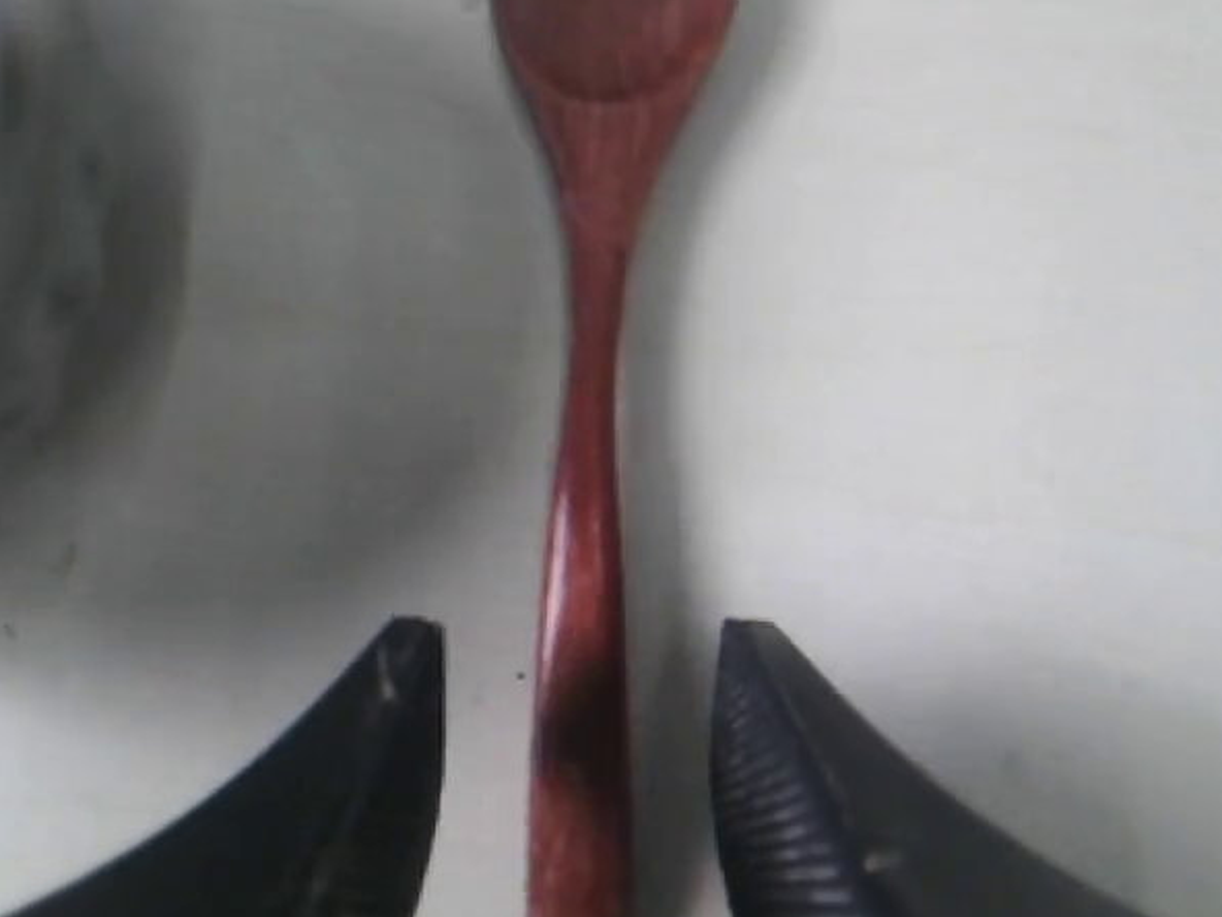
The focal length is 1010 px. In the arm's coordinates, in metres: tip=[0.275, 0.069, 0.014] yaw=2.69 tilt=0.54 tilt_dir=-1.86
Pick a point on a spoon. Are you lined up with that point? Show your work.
Spoon: at (607, 48)
Where the gripper would land: (597, 675)
Error right in the picture ≈ 0.000 m
Error up in the picture ≈ 0.096 m
Picture right, in the arm's axes = (cos(yaw), sin(yaw)) = (cos(2.69), sin(2.69)) = (-0.900, 0.436)
Picture up, in the arm's axes = (-sin(yaw), cos(yaw)) = (-0.436, -0.900)
Move = error right × picture right + error up × picture up = 0.000 × (-0.900, 0.436) + 0.096 × (-0.436, -0.900) = (-0.042, -0.086) m
Target = tip + move = (0.275, 0.069) + (-0.042, -0.086) = (0.233, -0.017) m
Distance to move = √((-0.042)² + (-0.086)²) = 0.096 m
Lined up (within 0.02 m)? 0.096 ≥ 0.02, so no
